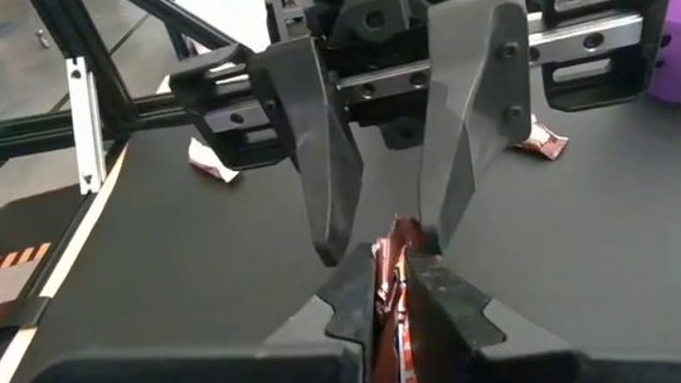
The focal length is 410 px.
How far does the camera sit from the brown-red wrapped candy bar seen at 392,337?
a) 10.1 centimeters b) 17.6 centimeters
a
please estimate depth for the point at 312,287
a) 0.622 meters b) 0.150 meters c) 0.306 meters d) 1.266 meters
c
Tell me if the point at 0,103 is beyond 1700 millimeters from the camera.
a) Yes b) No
a
